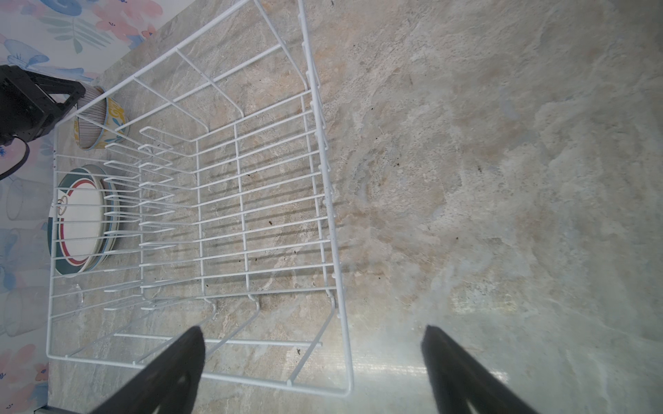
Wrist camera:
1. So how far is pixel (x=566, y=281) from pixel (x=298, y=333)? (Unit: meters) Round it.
0.27 m
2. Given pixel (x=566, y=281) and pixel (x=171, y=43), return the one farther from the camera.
pixel (x=171, y=43)
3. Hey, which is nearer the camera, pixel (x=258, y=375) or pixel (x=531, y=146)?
pixel (x=531, y=146)
